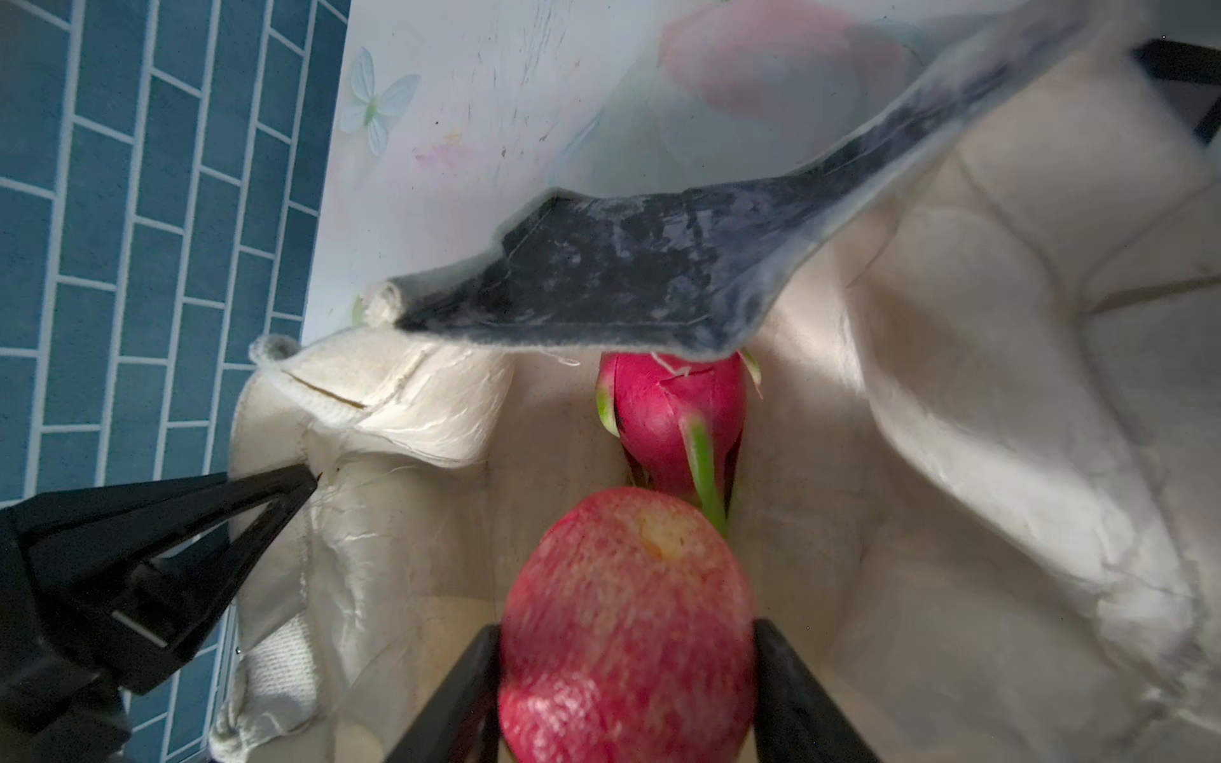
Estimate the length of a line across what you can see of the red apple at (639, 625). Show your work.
Real size ≈ 5.0 cm
Opposite edges: (501, 625), (751, 625)
Size in pixels = 751 - 501 = 250 px
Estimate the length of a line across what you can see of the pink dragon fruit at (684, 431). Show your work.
Real size ≈ 8.1 cm
Opposite edges: (599, 413), (739, 444)
Size in pixels = √((739 - 599)² + (444 - 413)²) = 143 px
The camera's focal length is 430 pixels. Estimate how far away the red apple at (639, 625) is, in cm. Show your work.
Distance = focal length × real size / size in pixels = 430 × 5.0 / 250 = 8.6 cm
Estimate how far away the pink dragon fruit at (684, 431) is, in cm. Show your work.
Distance = focal length × real size / size in pixels = 430 × 8.1 / 143 = 24.4 cm
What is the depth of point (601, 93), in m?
0.352
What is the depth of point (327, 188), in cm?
48.9
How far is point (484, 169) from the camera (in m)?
0.398
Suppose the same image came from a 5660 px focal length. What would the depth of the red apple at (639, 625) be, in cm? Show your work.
Distance = focal length × real size / size in pixels = 5660 × 5.0 / 250 = 113.2 cm
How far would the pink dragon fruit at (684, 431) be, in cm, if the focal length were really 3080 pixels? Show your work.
Distance = focal length × real size / size in pixels = 3080 × 8.1 / 143 = 174.5 cm
